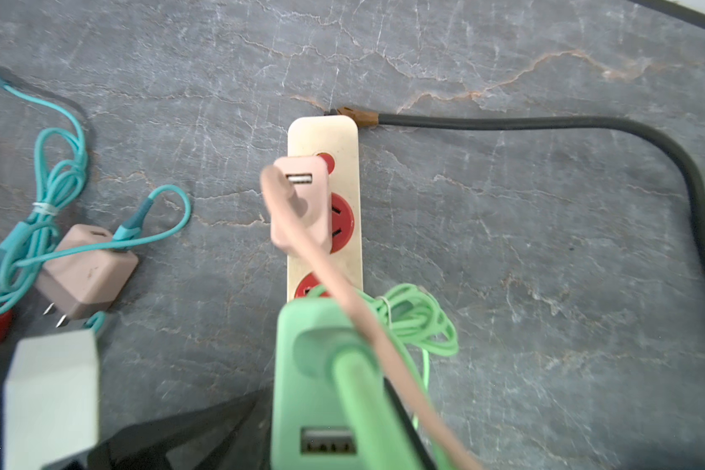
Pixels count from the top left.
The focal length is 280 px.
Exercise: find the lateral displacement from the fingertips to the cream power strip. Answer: 0.6 centimetres to the left
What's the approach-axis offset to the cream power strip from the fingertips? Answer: 12.7 centimetres
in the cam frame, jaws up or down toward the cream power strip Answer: up
